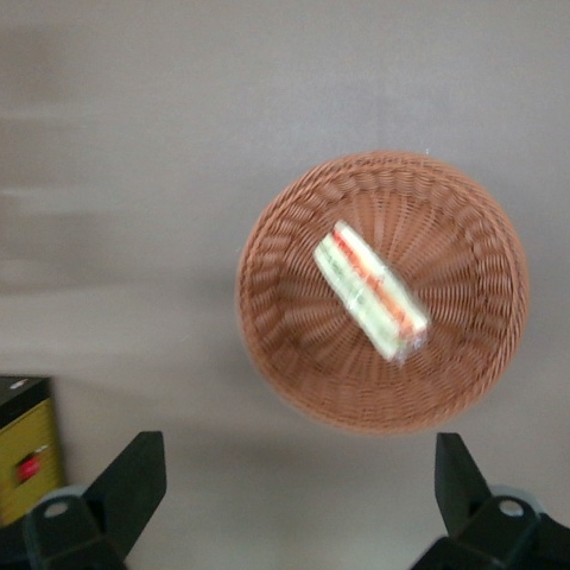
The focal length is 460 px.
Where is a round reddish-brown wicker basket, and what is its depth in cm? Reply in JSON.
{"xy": [423, 214], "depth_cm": 48.5}
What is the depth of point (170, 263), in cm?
51.8
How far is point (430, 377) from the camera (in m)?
0.51
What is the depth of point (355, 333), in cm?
51.4
